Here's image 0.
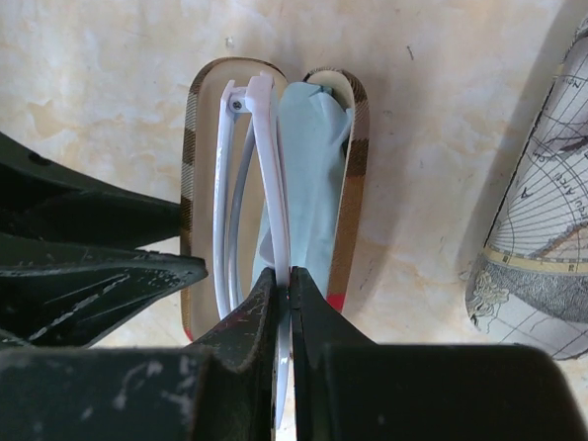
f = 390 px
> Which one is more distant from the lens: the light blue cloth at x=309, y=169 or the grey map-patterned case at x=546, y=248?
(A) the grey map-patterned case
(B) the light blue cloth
(B) the light blue cloth
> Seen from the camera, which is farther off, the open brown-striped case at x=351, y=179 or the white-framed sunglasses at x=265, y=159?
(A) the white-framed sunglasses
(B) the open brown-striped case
(B) the open brown-striped case
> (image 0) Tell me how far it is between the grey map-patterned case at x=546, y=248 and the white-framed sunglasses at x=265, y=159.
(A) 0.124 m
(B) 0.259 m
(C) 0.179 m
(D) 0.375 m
(A) 0.124 m
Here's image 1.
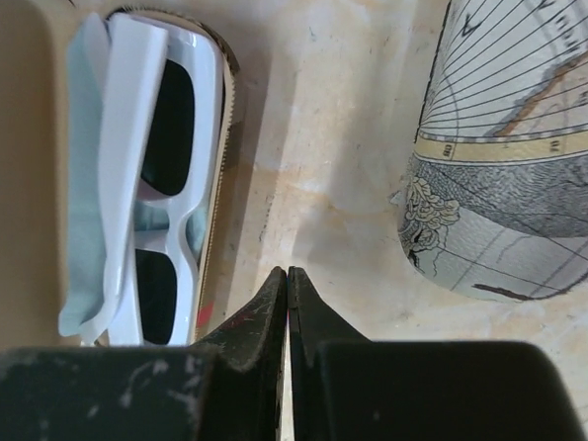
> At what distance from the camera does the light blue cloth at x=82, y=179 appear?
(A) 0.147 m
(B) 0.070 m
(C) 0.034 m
(A) 0.147 m
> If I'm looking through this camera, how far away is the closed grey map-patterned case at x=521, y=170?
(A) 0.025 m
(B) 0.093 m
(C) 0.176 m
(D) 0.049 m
(B) 0.093 m
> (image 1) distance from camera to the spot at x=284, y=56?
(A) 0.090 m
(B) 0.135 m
(B) 0.135 m
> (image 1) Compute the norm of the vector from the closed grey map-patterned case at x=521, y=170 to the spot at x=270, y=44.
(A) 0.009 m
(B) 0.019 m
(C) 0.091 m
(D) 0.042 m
(C) 0.091 m
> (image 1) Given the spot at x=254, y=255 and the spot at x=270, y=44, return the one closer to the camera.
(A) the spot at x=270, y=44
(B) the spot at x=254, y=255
(A) the spot at x=270, y=44
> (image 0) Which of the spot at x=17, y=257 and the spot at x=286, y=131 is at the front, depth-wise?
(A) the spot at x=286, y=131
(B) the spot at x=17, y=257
(B) the spot at x=17, y=257
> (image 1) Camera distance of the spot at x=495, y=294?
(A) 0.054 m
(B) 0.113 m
(B) 0.113 m
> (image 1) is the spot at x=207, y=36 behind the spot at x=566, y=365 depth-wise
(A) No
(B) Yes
(A) No
